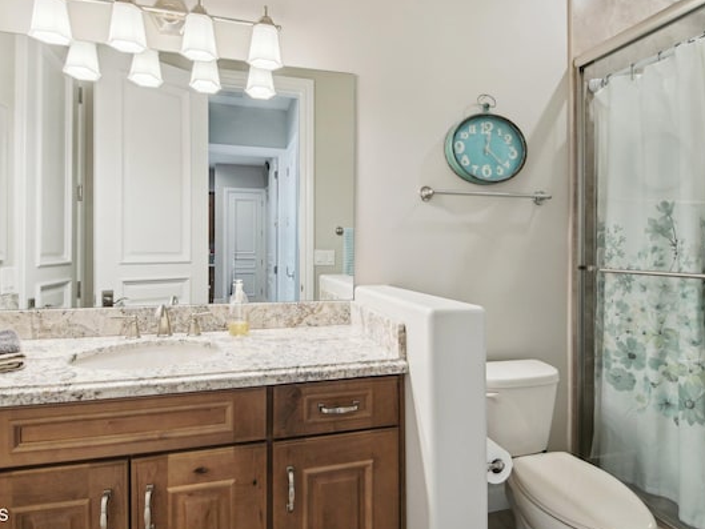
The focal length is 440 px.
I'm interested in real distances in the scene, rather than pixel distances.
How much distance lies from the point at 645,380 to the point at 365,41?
1670 mm

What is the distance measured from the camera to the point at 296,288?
1.68 meters

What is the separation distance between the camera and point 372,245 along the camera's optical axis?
1.75m

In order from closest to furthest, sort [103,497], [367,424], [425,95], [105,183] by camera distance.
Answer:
1. [103,497]
2. [367,424]
3. [105,183]
4. [425,95]

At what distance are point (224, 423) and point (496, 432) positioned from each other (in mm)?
1033

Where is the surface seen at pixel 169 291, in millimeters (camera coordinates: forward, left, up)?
(1541, 651, -94)

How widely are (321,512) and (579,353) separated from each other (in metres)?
1.39

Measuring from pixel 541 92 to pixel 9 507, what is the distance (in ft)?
7.54

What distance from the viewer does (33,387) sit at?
3.19ft

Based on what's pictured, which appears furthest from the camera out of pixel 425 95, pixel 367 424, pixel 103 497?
pixel 425 95

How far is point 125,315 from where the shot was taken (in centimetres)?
149

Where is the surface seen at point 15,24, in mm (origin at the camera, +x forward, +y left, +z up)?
(1387, 1106, 786)

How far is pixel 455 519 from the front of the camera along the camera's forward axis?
3.88 ft

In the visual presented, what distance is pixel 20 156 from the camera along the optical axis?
1385mm

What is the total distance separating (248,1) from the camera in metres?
1.58

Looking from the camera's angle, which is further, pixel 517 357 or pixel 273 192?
pixel 517 357

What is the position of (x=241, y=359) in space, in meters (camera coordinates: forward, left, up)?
(1.22, 0.31, -0.26)

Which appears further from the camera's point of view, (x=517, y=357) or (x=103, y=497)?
(x=517, y=357)

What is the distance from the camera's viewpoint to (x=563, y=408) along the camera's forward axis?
2.04m

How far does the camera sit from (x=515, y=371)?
1723 millimetres

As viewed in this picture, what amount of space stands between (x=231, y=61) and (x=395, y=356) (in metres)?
1.18

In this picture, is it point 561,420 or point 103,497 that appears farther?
point 561,420

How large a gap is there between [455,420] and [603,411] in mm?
1068
